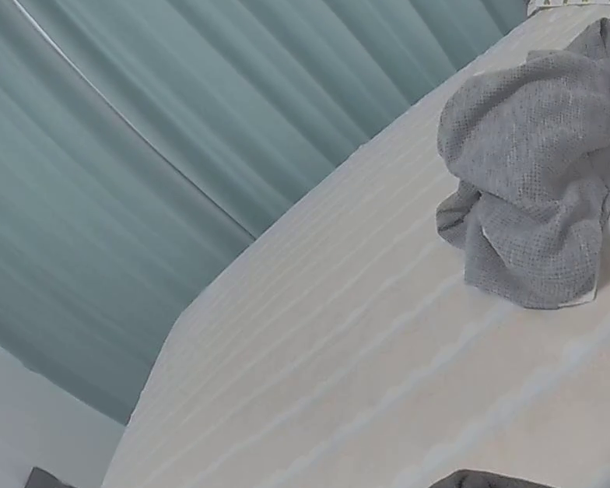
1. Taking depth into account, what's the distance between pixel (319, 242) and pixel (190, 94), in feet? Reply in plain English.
Roughly 3.3 feet in a straight line.
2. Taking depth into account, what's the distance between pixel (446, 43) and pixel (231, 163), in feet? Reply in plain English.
Roughly 2.9 feet in a straight line.
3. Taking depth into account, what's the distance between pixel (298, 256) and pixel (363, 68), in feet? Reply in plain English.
Roughly 2.8 feet in a straight line.
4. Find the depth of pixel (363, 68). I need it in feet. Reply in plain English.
4.4 feet.
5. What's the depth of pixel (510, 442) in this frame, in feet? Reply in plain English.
It's about 0.6 feet away.
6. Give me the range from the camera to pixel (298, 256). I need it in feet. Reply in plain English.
2.6 feet.
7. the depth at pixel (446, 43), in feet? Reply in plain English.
Maybe 4.2 feet.
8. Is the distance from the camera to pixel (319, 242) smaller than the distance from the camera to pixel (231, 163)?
yes
